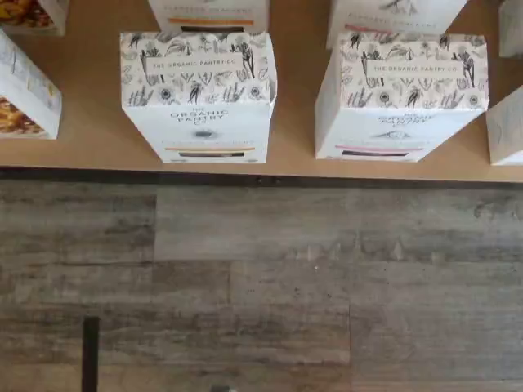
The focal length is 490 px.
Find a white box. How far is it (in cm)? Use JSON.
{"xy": [398, 93], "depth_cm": 40.0}
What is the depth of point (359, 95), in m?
0.40
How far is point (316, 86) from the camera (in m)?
0.59
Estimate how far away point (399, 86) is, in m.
0.40
